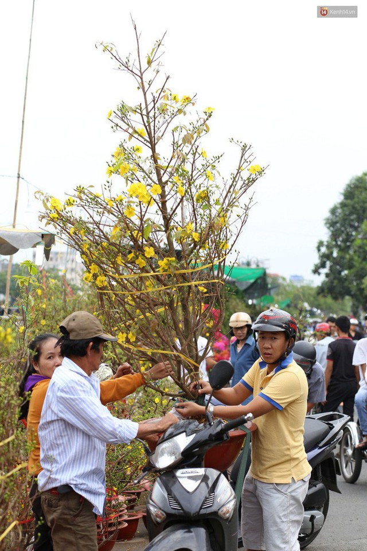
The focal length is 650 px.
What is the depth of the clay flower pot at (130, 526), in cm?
484.4
